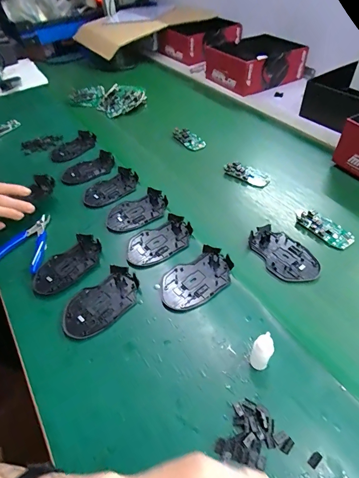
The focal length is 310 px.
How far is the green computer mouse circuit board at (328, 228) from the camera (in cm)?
51.6
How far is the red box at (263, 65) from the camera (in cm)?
93.9
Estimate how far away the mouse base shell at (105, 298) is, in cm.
43.4
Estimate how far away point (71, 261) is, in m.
0.474
